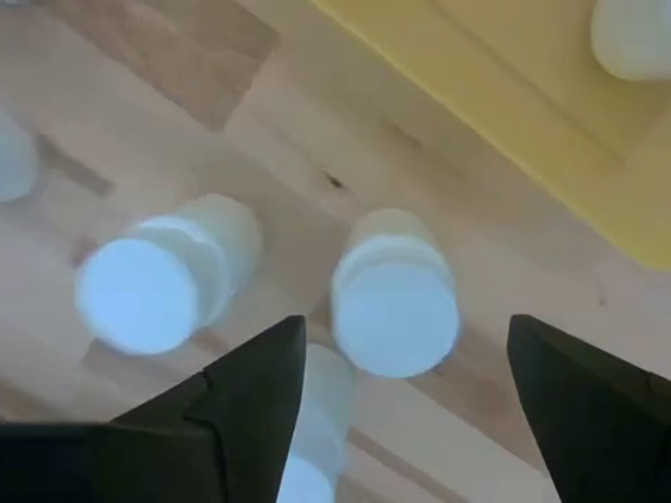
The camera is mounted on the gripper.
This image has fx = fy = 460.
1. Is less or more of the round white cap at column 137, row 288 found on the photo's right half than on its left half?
less
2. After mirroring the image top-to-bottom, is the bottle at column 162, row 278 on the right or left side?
left
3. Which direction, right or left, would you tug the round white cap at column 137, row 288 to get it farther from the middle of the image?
left
